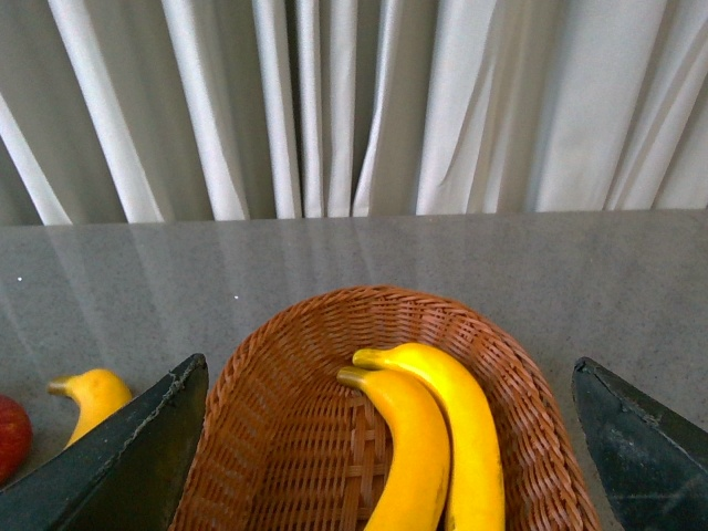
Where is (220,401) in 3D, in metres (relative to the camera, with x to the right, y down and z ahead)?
(-0.094, 0.092, 0.309)

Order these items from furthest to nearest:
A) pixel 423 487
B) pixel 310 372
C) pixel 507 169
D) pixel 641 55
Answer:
pixel 507 169
pixel 641 55
pixel 310 372
pixel 423 487

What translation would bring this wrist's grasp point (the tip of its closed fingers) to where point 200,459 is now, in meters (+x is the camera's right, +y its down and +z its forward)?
(-0.104, 0.097, 0.176)

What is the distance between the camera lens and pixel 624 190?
2.129ft

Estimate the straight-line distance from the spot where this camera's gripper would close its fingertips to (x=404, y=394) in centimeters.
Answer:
23.9

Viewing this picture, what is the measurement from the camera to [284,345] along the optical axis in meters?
0.378

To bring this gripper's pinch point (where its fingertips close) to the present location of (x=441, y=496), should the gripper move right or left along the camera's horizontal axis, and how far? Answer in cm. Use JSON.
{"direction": "right", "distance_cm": 4.4}

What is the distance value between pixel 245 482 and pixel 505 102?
538 mm

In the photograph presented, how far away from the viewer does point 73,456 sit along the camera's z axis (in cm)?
6.7

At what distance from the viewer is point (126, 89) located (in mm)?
581

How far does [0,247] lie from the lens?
626mm

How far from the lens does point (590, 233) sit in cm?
62.4

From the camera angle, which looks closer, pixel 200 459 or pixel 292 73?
pixel 200 459

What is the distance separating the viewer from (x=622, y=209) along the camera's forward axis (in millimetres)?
680

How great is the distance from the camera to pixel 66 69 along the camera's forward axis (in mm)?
588

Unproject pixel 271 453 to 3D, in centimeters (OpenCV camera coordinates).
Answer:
(-6.2, 13.7, 33.0)

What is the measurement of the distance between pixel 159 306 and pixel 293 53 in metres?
0.361

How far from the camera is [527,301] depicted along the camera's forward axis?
19.54 inches

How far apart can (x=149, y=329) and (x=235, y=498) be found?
0.817 feet

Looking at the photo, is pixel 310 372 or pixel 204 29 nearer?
pixel 310 372

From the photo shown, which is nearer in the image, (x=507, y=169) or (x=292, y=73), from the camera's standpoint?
(x=292, y=73)

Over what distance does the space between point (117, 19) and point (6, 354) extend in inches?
16.41

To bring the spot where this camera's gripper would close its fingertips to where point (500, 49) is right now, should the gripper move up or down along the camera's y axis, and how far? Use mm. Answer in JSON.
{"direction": "up", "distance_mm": 288}

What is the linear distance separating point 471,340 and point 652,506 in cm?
29.8

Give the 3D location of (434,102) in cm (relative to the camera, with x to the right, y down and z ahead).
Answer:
(10.5, -22.0, 57.3)

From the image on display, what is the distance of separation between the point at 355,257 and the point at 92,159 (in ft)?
1.426

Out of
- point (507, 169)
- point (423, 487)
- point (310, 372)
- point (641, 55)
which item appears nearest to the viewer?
point (423, 487)
